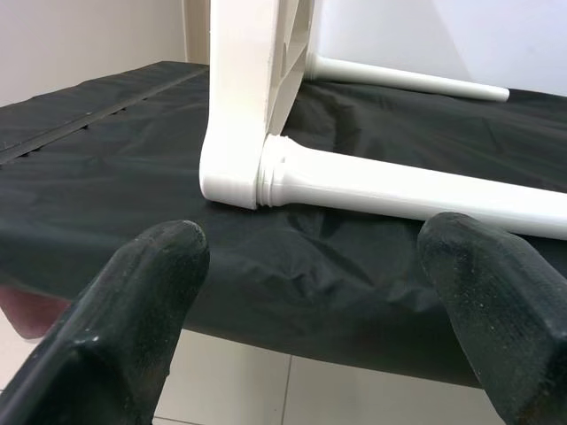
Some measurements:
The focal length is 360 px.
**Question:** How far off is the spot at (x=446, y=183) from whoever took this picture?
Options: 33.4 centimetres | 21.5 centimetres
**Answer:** 21.5 centimetres

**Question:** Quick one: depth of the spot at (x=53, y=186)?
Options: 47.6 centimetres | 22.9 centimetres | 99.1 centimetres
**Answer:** 22.9 centimetres

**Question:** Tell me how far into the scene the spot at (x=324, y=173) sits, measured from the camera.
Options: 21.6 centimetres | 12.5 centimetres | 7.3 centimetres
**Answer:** 21.6 centimetres

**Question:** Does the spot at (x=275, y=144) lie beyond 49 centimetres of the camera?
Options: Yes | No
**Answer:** No

